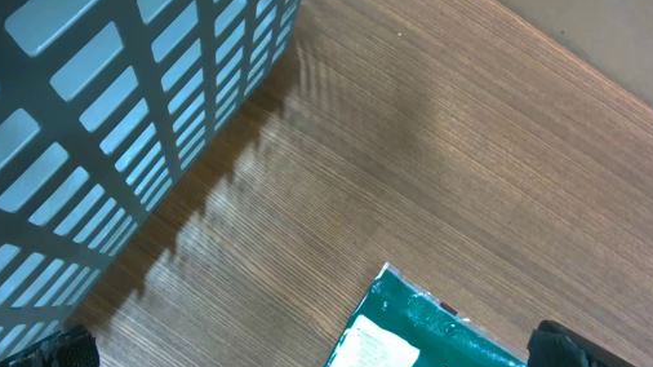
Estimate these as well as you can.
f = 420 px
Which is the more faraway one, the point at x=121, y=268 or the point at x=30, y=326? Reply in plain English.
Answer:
That would be the point at x=121, y=268.
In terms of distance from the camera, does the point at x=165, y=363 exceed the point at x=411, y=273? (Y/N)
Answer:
N
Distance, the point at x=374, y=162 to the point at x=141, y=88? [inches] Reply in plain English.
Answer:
Looks like 9.2 inches.
